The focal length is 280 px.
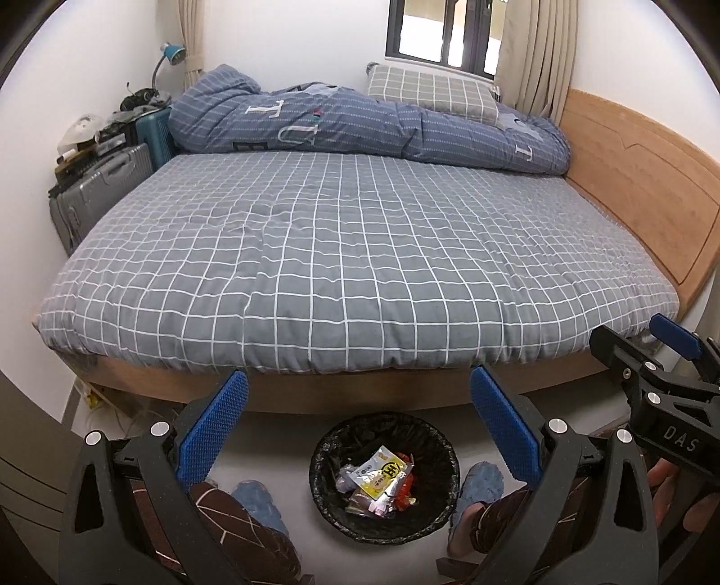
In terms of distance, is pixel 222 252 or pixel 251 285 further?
pixel 222 252

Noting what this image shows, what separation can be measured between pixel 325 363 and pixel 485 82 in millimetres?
1678

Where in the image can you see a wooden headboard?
(644,189)

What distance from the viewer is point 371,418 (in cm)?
52.5

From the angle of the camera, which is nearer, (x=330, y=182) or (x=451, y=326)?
(x=451, y=326)

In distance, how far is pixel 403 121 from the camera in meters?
0.878

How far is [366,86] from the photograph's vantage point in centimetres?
113.9

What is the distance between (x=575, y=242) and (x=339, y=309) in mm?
715

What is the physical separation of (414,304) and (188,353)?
1.100 feet

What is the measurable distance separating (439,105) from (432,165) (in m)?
0.319

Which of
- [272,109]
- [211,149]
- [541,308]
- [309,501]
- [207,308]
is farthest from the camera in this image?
[211,149]

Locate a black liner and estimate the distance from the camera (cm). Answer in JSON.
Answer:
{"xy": [432, 446], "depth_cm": 50.9}

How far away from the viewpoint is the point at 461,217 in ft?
2.037

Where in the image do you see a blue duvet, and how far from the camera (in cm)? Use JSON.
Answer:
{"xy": [360, 126], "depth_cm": 87.7}

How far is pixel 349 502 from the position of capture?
0.518 metres

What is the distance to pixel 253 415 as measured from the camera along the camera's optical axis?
745mm

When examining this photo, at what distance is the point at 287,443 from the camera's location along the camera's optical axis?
697 millimetres

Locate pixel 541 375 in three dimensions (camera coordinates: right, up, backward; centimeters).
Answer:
(43.0, -18.7, -52.4)

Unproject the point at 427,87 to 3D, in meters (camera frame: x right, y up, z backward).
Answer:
(0.322, 0.962, -0.981)

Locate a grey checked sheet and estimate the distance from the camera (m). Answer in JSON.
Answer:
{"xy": [338, 261], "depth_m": 0.455}

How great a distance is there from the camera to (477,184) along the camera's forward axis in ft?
2.864
